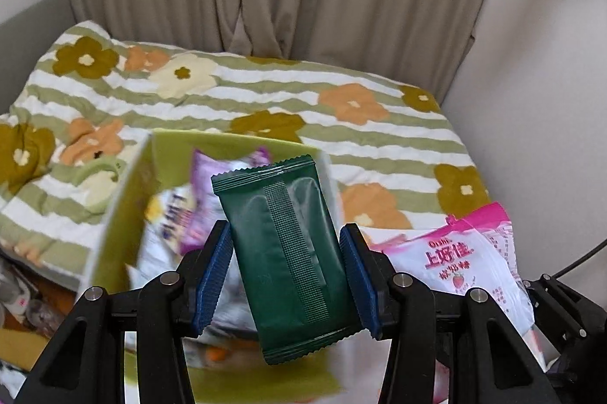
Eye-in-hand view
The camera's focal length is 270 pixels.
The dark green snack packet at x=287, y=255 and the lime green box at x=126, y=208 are 0.268 m apart.
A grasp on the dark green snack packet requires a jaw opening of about 0.041 m.
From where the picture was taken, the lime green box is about 0.283 m away.
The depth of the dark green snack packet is 0.102 m.
